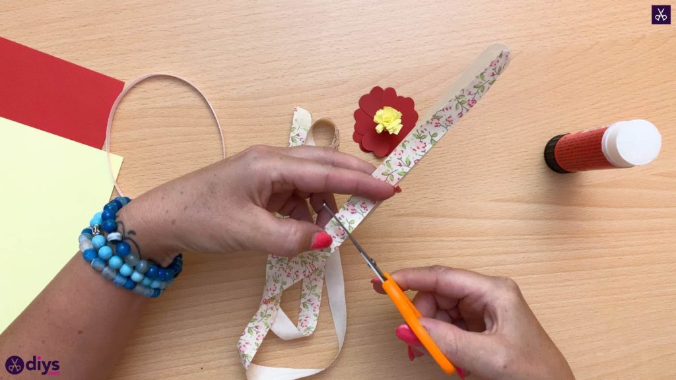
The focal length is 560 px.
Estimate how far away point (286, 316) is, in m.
0.383
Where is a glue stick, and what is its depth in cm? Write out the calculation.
Position in the image: (604, 148)
Edge pixels: (544, 156), (661, 138)
Apparent size = sqrt((661 - 544)**2 + (156 - 138)**2) = 118 px
Physical size ~ 7.5 cm
Distance = focal length * physical size / apparent size = 560 * 7.5 / 118 = 35.6 cm
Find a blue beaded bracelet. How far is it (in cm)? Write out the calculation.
Position in the image: (122, 254)
Edge pixels: (90, 225), (163, 291)
Apparent size = sqrt((163 - 90)**2 + (291 - 225)**2) = 98 px
Physical size ~ 6.1 cm
Distance = focal length * physical size / apparent size = 560 * 6.1 / 98 = 34.9 cm
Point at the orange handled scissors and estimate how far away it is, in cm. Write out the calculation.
Position in the image: (401, 304)
Edge pixels: (325, 204), (451, 373)
Apparent size = sqrt((451 - 325)**2 + (373 - 204)**2) = 211 px
Physical size ~ 12.2 cm
Distance = focal length * physical size / apparent size = 560 * 12.2 / 211 = 32.4 cm
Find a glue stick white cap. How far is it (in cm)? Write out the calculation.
Position in the image: (631, 143)
Edge pixels: (602, 147), (661, 138)
Apparent size = sqrt((661 - 602)**2 + (147 - 138)**2) = 60 px
Physical size ~ 3.7 cm
Distance = focal length * physical size / apparent size = 560 * 3.7 / 60 = 34.5 cm
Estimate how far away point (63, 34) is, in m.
0.396
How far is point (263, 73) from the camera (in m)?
0.403
